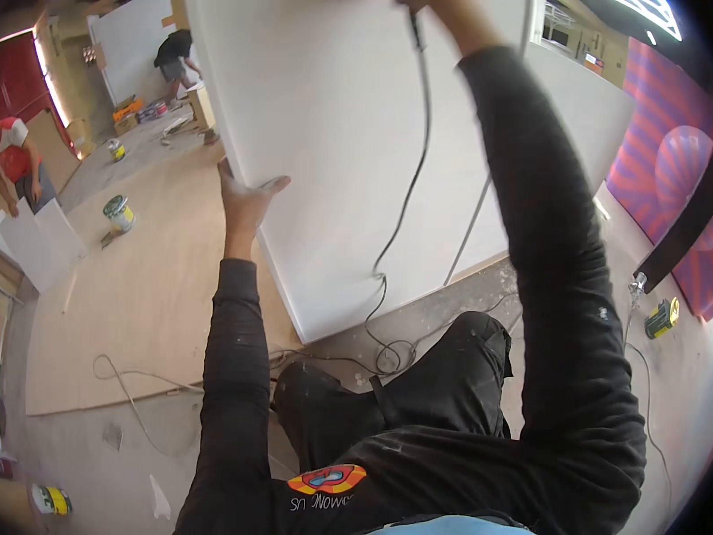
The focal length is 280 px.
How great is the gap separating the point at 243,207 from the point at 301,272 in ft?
0.834

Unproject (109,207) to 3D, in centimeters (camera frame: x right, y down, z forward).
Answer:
(-135.9, -33.7, 103.8)

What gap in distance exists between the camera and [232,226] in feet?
1.217

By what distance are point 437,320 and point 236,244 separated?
0.814m

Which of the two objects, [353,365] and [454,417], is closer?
[454,417]

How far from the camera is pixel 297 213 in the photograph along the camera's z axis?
469 mm

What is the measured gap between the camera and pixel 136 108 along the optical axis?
1.993m

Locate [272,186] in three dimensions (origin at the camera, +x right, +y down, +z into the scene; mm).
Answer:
(-128, -125, 398)

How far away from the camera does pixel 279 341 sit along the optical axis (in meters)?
0.900

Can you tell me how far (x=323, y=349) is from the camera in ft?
3.019

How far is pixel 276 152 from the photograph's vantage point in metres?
0.354

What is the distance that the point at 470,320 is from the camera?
641mm

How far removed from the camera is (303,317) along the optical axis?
2.481 feet

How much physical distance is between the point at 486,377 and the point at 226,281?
54.8 cm

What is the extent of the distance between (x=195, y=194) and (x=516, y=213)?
1.517m

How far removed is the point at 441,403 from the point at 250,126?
1.968 feet

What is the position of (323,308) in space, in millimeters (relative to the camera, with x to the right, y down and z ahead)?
(-92, 115, 755)

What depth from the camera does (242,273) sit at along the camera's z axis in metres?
0.373

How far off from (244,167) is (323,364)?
709 mm
